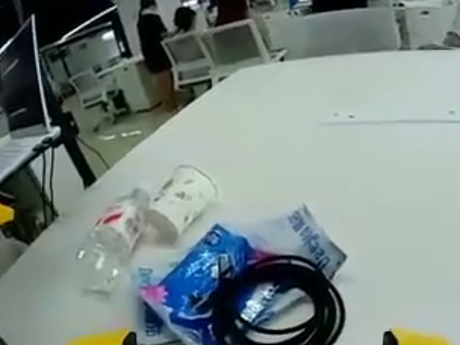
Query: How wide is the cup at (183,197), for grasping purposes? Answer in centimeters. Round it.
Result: 6
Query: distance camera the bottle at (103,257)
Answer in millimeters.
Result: 376
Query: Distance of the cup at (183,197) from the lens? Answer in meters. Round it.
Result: 0.39
